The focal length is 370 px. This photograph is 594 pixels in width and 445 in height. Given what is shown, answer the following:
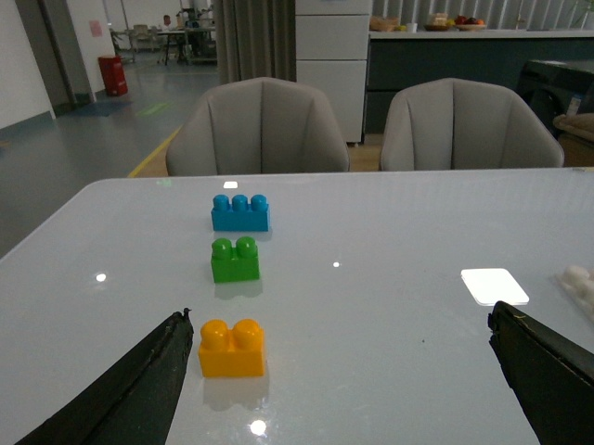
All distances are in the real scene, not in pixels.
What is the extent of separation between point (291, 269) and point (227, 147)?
1.973ft

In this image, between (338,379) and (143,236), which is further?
(143,236)

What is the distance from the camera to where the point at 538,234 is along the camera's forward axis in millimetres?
626

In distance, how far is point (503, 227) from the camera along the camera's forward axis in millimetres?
649

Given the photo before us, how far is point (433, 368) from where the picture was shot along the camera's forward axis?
15.39 inches

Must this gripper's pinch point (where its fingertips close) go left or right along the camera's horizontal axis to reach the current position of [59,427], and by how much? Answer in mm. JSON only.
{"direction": "left", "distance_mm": 48}

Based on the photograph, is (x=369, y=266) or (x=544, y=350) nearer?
(x=544, y=350)

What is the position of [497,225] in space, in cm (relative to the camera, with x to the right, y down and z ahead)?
(35.5, -0.4, 65.4)

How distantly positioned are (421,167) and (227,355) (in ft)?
2.627

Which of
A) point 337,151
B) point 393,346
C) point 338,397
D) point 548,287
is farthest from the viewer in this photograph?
point 337,151

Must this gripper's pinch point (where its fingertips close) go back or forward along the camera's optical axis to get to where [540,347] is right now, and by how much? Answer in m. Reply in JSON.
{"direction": "back", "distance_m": 0.021}

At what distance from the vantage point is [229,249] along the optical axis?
19.82 inches

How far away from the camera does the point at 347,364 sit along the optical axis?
39.7 centimetres

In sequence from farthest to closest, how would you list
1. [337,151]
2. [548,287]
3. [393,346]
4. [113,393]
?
[337,151], [548,287], [393,346], [113,393]

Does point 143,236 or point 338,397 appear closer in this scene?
point 338,397

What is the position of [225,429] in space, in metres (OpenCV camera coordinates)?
(-0.066, 0.185, 0.336)

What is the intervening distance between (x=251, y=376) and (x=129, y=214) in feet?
1.544

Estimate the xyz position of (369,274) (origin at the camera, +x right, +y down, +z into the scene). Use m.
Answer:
(0.105, 0.068, 0.534)

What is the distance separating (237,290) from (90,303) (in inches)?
7.72

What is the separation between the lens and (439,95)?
97.7 centimetres

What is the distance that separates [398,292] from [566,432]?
0.434m

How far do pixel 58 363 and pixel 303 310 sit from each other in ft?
0.934

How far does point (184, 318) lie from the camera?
0.097 m

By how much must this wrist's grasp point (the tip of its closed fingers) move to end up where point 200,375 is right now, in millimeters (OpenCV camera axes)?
(-109, 134, 284)

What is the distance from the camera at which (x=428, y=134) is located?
38.72 inches

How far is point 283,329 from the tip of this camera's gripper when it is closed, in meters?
0.356

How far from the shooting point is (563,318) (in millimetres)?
443
